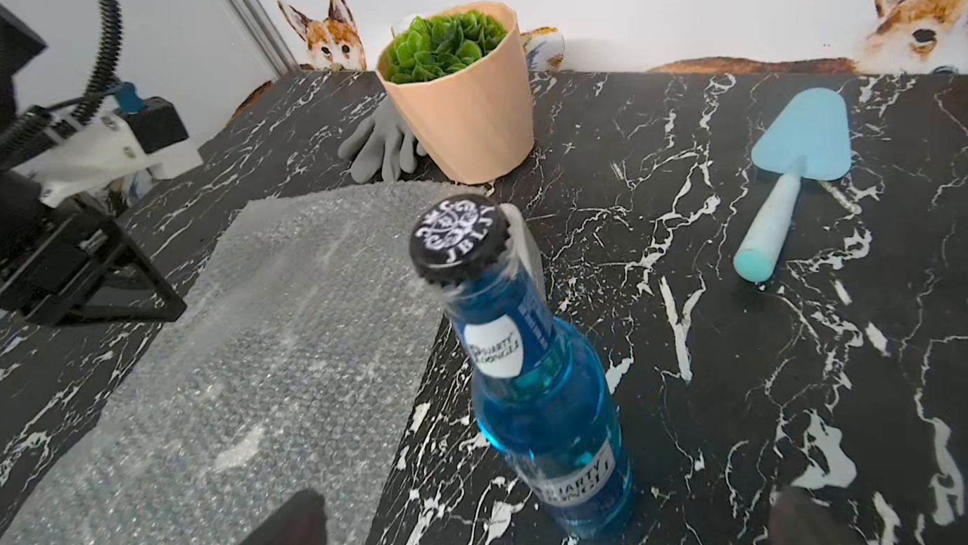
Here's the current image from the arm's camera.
[request] How far does the hand need to go straight ahead to be even with the bubble wrap located at (265, 401)? No need to be exact. Reply in plain English.
[reply] The approach depth from the fingertips to the bubble wrap located at (265, 401) is about 229 mm.
[request] How much reach is still needed along the approach axis to get level with the bottle located at (546, 412)? No need to be exact. Reply in plain English.
[reply] Looking down the gripper's axis, the fingertips are behind the bottle located at (546, 412) by 65 mm.
[request] Which way is the bubble wrap located at (265, 401), left or right of the gripper jaws? Reply in plain English.
[reply] To line up with the bubble wrap located at (265, 401), the gripper must shift left.
[request] Would the tool's pointing direction hit within 26 mm of the bottle located at (546, 412)?
[reply] No
